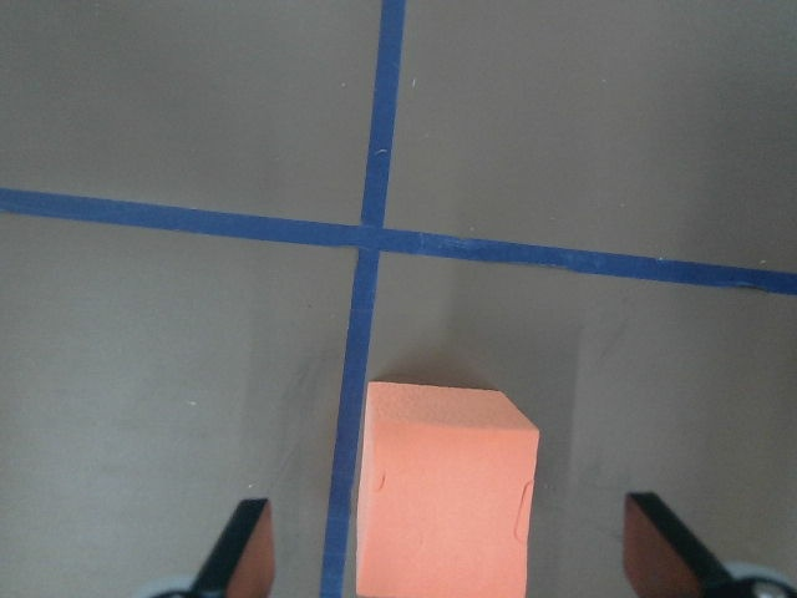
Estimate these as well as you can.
**how far should the hand go to the side and up or down to be in front of the orange block at (450, 454)**
You'd go 0.5cm right and 0.1cm up.

**Along the approach direction, how far must the gripper still advance to reach the orange block at (450, 454)?**
3.6cm or so.

